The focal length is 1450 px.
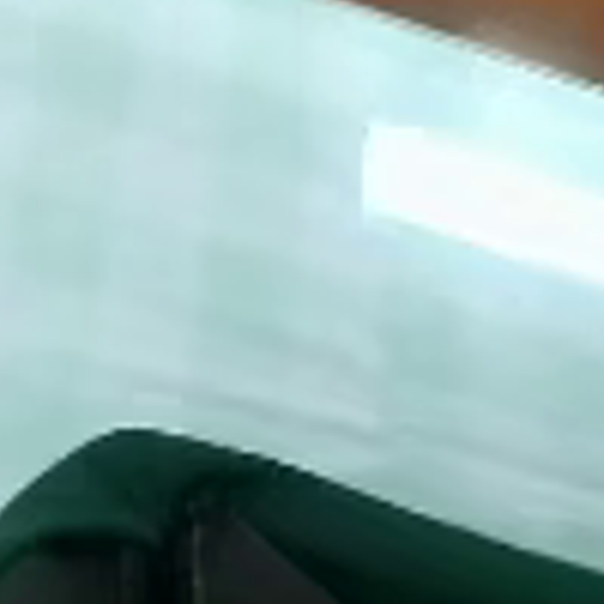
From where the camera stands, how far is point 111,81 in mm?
573

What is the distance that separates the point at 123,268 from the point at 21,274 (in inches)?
1.60

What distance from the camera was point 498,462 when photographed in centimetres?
56.7

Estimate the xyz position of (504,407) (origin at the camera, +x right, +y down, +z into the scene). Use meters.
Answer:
(0.079, 0.042, 0.579)

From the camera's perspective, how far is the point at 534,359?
59.6 centimetres

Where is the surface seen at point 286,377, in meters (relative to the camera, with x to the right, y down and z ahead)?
(-0.006, 0.029, 0.549)

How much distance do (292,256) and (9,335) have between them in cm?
12.2

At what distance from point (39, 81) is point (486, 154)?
0.195 meters

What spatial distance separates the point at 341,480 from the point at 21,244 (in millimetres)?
147

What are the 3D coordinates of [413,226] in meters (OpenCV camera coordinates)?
(0.046, -0.031, 0.603)

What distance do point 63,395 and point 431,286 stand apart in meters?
0.164

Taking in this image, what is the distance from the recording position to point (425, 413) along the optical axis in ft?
1.853

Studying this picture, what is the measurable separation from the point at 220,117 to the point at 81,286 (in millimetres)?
99

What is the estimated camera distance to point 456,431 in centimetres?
56.6

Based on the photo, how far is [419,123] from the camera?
0.623 meters

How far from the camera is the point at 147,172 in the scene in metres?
0.563

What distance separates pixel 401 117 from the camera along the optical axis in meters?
0.621

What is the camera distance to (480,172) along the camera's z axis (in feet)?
2.051
